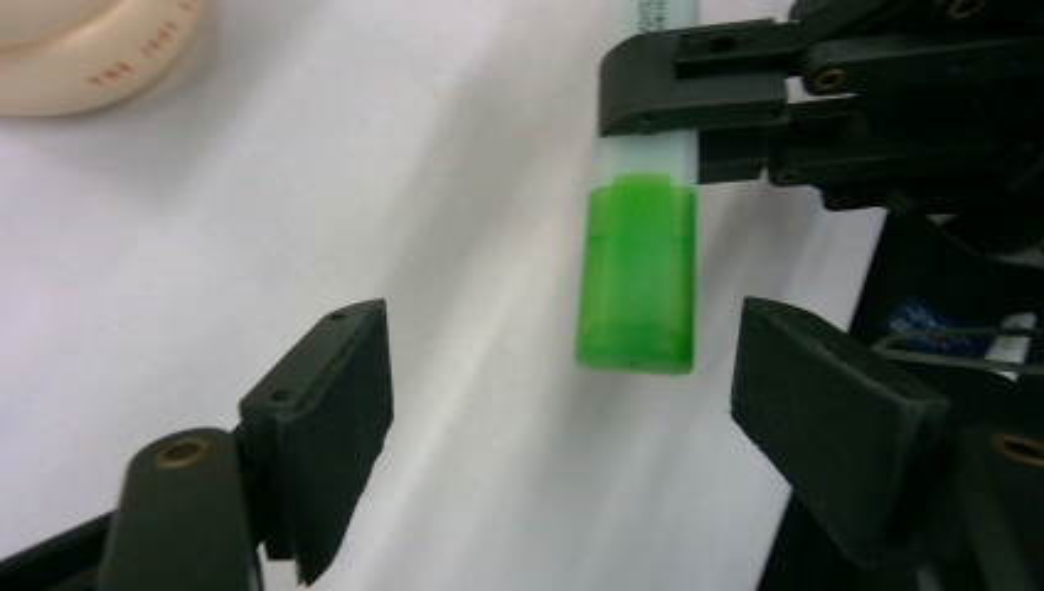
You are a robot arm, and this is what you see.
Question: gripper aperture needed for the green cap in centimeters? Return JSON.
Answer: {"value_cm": 2.3}

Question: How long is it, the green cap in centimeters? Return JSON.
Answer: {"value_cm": 4.3}

